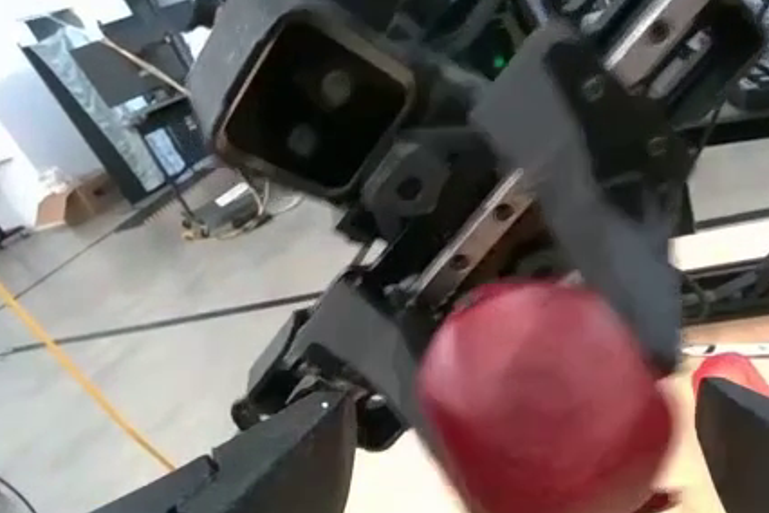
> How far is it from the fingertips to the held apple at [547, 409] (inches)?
0.8 in
